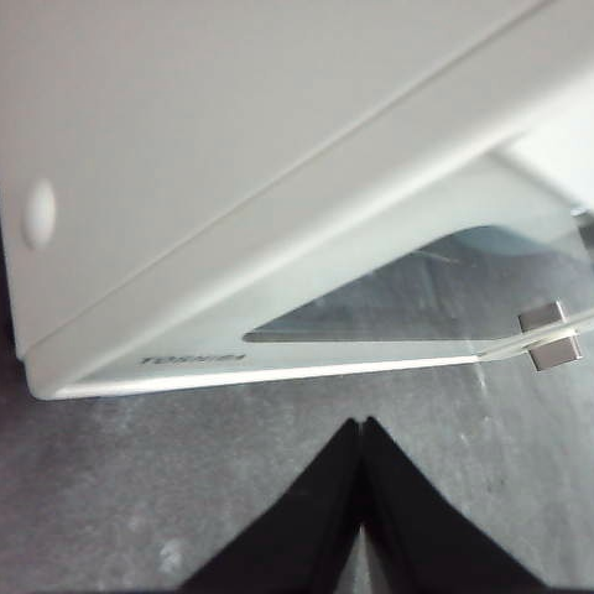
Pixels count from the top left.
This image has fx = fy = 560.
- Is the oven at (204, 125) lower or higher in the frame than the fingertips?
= higher
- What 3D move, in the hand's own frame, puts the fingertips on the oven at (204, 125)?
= left: 34 mm / up: 63 mm / forward: 19 mm
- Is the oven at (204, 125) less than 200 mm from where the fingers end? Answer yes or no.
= yes
